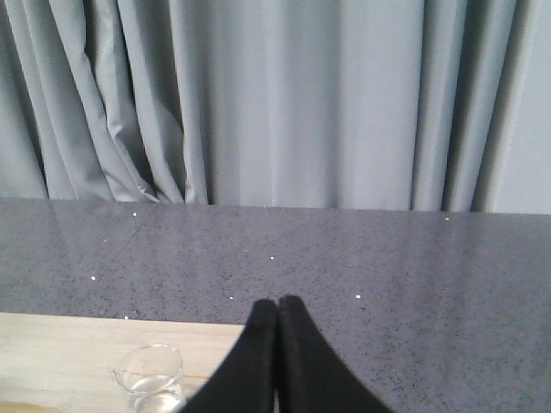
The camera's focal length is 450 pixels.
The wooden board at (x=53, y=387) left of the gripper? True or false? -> True.
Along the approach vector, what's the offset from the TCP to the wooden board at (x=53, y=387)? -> The wooden board at (x=53, y=387) is 8.7 in ahead.
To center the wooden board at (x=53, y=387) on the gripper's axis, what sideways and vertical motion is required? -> Move the gripper 7.9 in left and 8.5 in down.
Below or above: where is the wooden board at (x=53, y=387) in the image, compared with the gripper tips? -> The wooden board at (x=53, y=387) appears below the gripper tips in the image.
